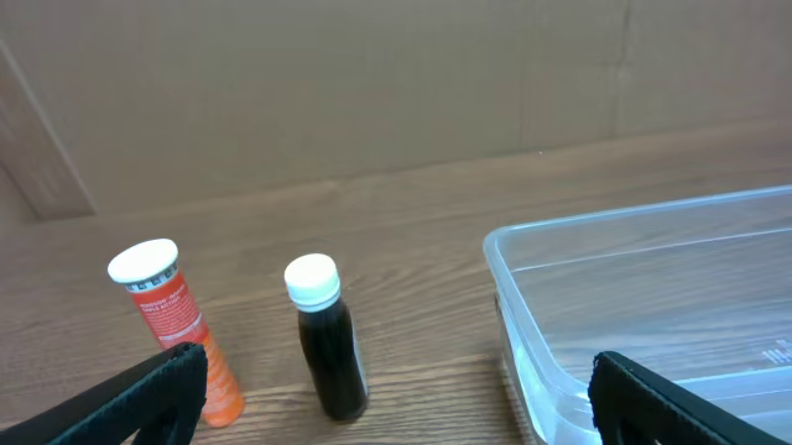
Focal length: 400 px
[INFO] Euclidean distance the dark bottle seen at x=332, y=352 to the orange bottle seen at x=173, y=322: 9.0 cm
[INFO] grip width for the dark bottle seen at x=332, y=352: 3.3 cm
